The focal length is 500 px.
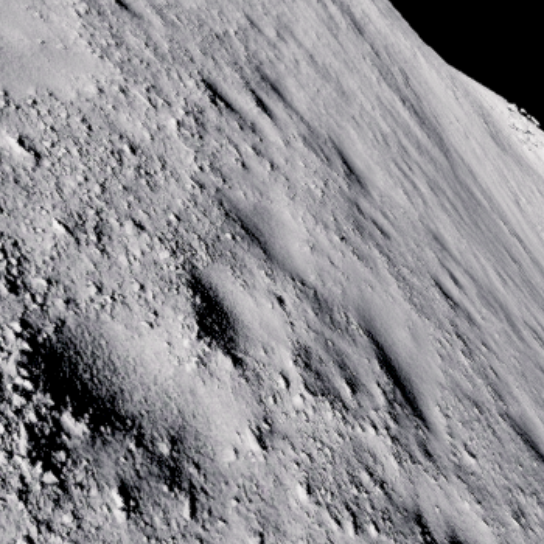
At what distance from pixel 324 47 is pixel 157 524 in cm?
1228

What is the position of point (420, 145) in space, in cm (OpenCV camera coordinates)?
(438, -376, 1411)

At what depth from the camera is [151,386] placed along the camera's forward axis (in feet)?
8.06

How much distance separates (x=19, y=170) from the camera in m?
2.70

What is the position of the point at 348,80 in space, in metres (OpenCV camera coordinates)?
(1.96, -4.89, 12.10)

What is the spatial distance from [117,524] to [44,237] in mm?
1378

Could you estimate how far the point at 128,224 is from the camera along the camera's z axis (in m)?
3.05

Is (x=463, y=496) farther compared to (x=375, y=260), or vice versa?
(x=375, y=260)

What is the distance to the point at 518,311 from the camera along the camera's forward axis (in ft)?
32.8

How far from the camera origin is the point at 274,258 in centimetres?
405

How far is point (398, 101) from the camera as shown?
15.8 metres

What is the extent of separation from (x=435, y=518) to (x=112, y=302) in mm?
2544

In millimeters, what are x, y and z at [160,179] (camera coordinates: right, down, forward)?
(-798, -687, 3605)

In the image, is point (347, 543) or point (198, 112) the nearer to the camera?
point (347, 543)

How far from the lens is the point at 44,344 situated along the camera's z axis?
220cm

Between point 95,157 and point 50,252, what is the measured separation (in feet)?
3.15

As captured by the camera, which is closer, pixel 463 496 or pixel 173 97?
pixel 463 496

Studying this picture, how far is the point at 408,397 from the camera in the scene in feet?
13.7

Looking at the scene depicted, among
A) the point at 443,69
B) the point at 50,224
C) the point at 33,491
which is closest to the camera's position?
the point at 33,491

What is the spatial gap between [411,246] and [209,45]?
399 cm

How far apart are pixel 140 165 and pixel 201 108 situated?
5.43 feet

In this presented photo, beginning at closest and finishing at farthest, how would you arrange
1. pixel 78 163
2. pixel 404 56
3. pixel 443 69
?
1. pixel 78 163
2. pixel 404 56
3. pixel 443 69

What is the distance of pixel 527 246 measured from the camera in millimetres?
19259
